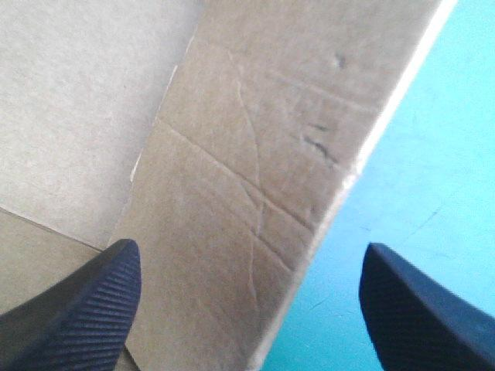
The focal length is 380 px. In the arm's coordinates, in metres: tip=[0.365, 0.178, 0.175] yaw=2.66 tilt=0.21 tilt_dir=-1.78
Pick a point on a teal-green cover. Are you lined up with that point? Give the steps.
Teal-green cover: pixel (441, 139)
Going straight down, the gripper lands at: (258, 197)
Error right in the picture ≈ 0.097 m
Error up in the picture ≈ 0.036 m
Picture right, in the arm's axes = (cos(yaw), sin(yaw)) = (cos(2.66), sin(2.66)) = (-0.886, 0.463)
Picture up, in the arm's axes = (-sin(yaw), cos(yaw)) = (-0.463, -0.886)
Move = error right * picture right + error up * picture up = 0.097 * (-0.886, 0.463) + 0.036 * (-0.463, -0.886) = (-0.103, 0.013) m
Target = tip + move = (0.365, 0.178) + (-0.103, 0.013) = (0.262, 0.191) m
Length of the move = sqrt((-0.103)^2 + 0.013^2) = 0.104 m
Lined up (within 0.02 m)? 0.104 >= 0.02, so no
